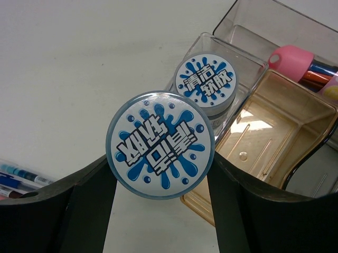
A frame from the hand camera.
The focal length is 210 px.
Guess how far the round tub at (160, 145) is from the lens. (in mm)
120 mm.
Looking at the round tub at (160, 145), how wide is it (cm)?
6.2 cm.
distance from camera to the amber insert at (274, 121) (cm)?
26.3 cm.
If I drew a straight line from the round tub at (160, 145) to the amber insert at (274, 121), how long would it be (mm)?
200 mm.
